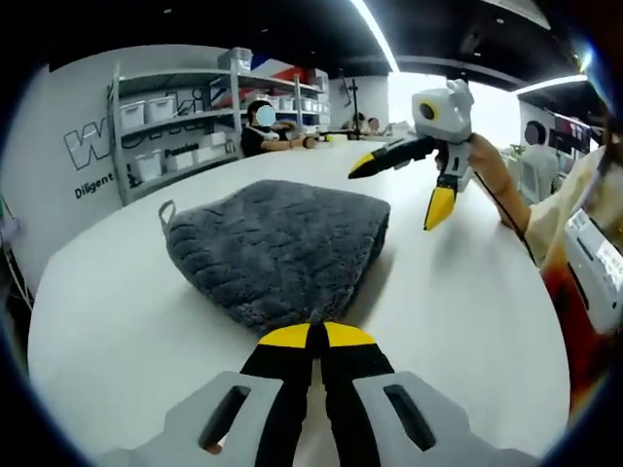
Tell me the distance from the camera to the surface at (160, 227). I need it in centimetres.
35.1
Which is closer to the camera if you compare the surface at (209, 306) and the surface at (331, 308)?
surface at (331, 308)
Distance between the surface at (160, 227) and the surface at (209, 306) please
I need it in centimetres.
30.5
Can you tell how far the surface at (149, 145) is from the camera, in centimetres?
170.0
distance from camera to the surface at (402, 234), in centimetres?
26.3
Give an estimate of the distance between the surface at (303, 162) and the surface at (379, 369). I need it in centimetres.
80.2
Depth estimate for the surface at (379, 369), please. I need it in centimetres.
6.8
